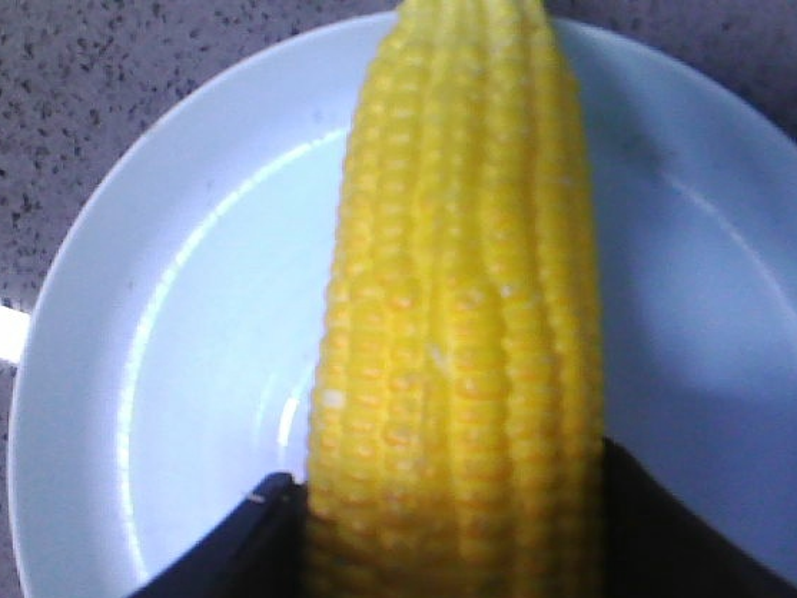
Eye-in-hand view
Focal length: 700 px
fingertips—the corn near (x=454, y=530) distance? No need to be exact. Write numbers in words.
twenty-one millimetres
